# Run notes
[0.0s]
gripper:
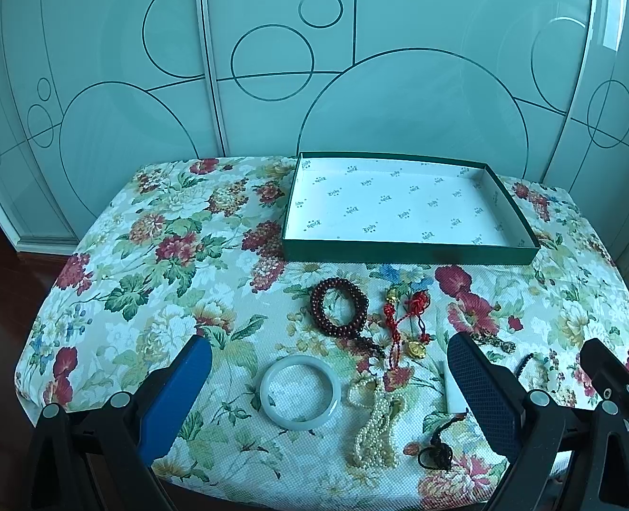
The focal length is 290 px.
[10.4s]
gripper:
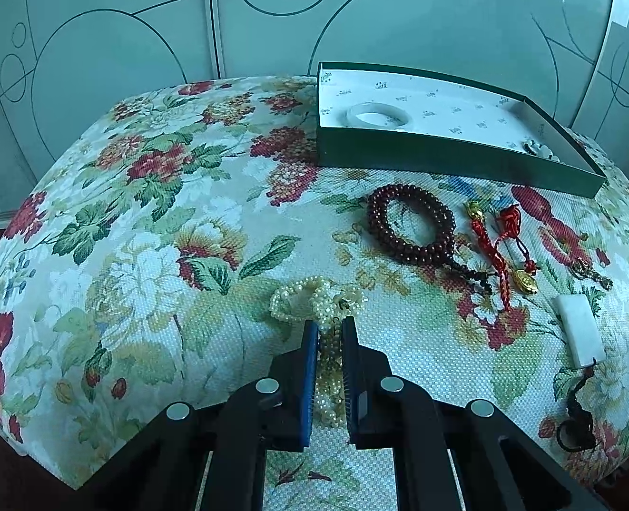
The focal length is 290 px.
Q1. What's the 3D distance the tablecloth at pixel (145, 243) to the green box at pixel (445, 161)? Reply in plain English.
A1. I'd say 24 centimeters.

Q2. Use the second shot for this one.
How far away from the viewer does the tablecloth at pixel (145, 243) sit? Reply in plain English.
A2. 18 centimeters from the camera.

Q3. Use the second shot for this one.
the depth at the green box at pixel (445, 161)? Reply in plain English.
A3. Looks like 21 centimeters.

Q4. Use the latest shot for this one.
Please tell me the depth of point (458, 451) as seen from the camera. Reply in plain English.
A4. Its depth is about 6 centimeters.

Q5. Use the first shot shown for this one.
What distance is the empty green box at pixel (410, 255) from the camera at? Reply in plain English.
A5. About 32 centimeters from the camera.

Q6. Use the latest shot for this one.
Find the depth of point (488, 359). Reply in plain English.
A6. It's about 13 centimeters away.

